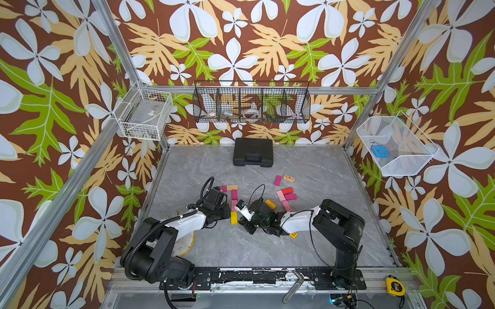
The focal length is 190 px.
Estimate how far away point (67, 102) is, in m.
0.565
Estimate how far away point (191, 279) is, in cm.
68.5
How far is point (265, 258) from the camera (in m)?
0.811
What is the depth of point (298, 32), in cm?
76.7
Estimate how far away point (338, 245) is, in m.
0.499
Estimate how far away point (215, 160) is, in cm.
115.6
